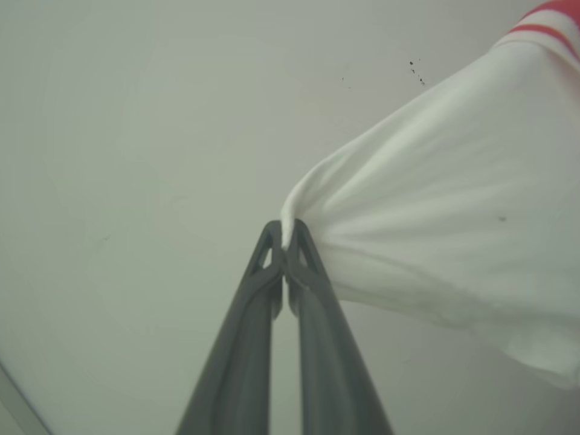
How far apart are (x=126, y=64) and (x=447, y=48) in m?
0.446

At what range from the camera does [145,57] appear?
1.338 feet

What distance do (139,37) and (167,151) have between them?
6.51 inches

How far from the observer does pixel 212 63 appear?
0.409 metres

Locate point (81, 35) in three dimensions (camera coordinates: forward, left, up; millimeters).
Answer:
(404, 300, 262)

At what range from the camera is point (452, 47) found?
0.372 m

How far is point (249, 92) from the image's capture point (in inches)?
16.27

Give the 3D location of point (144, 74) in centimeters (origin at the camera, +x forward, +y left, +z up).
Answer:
(41.2, 20.9, 20.6)

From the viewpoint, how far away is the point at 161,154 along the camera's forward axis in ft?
1.415

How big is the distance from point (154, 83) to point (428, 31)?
39.0cm

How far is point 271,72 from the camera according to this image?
0.409 metres

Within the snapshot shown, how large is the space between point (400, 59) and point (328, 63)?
100 mm

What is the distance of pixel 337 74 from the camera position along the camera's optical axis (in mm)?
407

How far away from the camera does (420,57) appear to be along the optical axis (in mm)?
387

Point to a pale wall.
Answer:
(90, 151)
